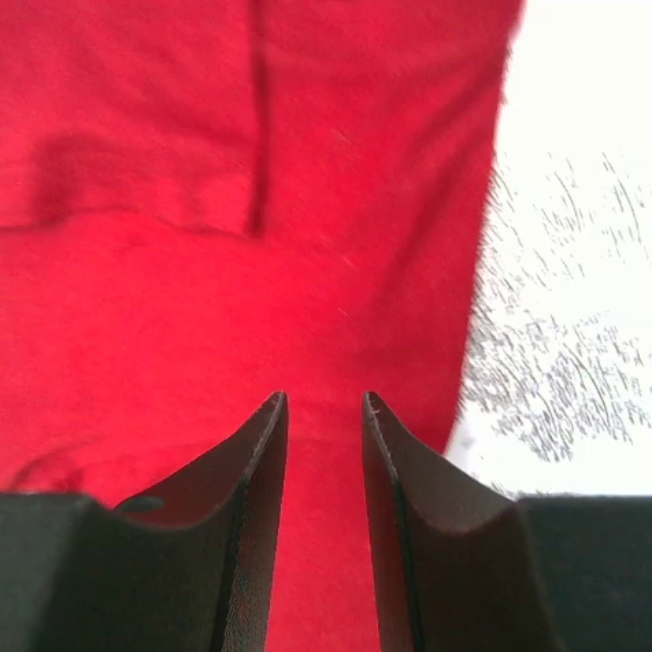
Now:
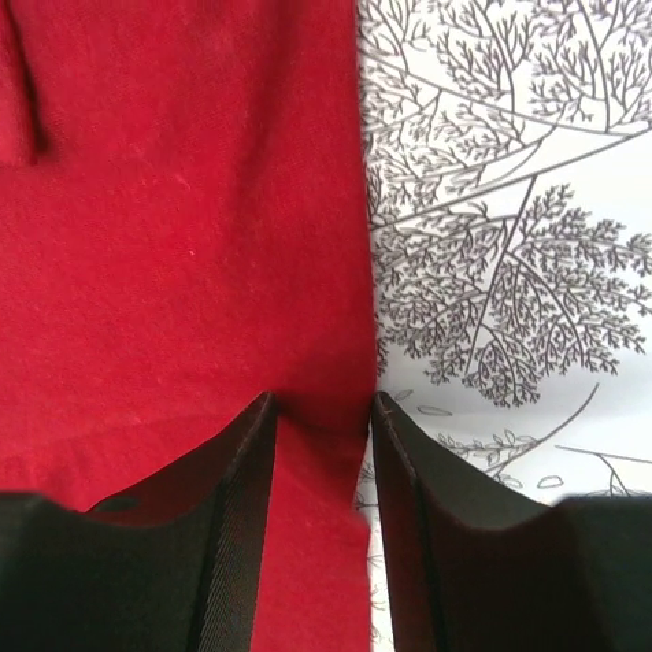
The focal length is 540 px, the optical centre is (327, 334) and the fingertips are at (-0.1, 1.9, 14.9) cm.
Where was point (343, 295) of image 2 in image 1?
[442, 359]
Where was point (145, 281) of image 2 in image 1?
[297, 328]
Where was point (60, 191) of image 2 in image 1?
[256, 256]
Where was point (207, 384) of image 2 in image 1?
[320, 413]
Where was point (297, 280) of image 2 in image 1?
[412, 343]
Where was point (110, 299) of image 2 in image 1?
[264, 338]
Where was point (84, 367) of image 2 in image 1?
[222, 387]
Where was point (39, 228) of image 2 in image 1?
[229, 279]
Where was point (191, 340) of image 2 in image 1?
[317, 377]
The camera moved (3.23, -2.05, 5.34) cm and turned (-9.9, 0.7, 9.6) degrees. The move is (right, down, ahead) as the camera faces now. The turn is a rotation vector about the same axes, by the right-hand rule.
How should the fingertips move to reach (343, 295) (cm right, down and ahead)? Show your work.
In image 1: (442, 359)
Lens distortion: small
Without the rotation = (442, 359) rotated by (9.9, -0.7, -9.6) degrees = (431, 247)
Shift in x = 431 − 343 = 88 px
Pixels from centre = 431 − 327 = 104 px
Depth = (focal length × move right − pixels from centre × move ahead) ÷ shift = (540 × 3.23 − 104 × 5.34) ÷ 88 = (1744.2 − 555.36) ÷ 88 = 1188.84 ÷ 88 = 13.5 cm
Right of the camera = (x − centre x) × depth ÷ focal length = (343 − 327) × 13.5 ÷ 540 = 0.4 cm
Down from the camera = (y − centre y) × depth ÷ focal length = (295 − 334) × 13.5 ÷ 540 = -1.0 cm
Offset = (right, down, depth) − fingertips = (0.4, -1.0, 13.5) − (-0.1, 1.9, 14.9) = (0.5, -2.9, -1.4) cm
Would the fingertips close on that exact spot? no
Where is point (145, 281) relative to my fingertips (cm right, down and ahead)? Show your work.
In image 1: (297, 328)
Lens distortion: small
Without the rotation = (297, 328) rotated by (9.9, -0.7, -9.6) degrees = (281, 240)
Shift in x = 281 − 145 = 136 px
Pixels from centre = 281 − 327 = -46 px
Depth = (focal length × move right − pixels from centre × move ahead) ÷ shift = (540 × 3.23 − (-46) × 5.34) ÷ 136 = (1744.2 − (-245.64)) ÷ 136 = 1989.84 ÷ 136 = 14.6 cm
Right of the camera = (x − centre x) × depth ÷ focal length = (145 − 327) × 14.6 ÷ 540 = -4.9 cm
Down from the camera = (y − centre y) × depth ÷ focal length = (281 − 334) × 14.6 ÷ 540 = -1.4 cm
Offset = (right, down, depth) − fingertips = (-4.9, -1.4, 14.6) − (-0.1, 1.9, 14.9) = (-4.8, -3.3, -0.3) cm
Would the fingertips close on that exact spot? no
